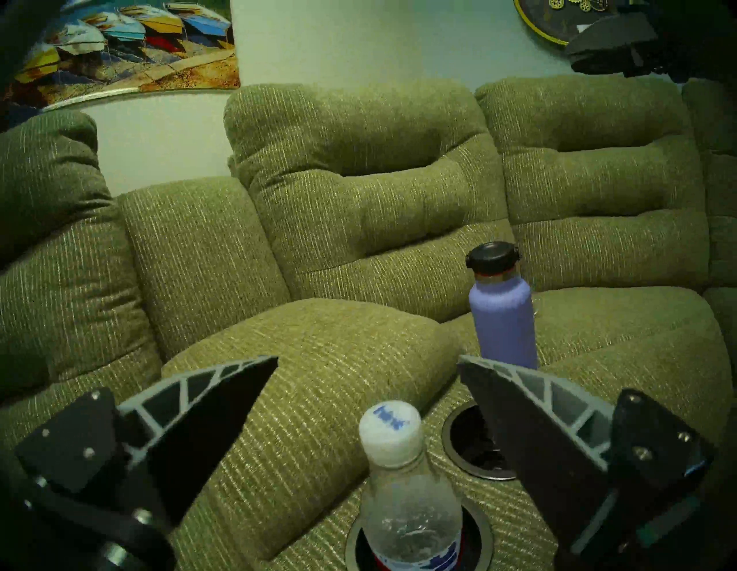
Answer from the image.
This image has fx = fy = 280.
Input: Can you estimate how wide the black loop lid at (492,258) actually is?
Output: 5.8cm.
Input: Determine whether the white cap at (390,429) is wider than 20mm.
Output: Yes.
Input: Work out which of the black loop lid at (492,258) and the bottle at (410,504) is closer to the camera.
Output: The bottle.
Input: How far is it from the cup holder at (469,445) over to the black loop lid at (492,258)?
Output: 20.2cm.
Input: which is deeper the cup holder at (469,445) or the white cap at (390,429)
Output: The cup holder.
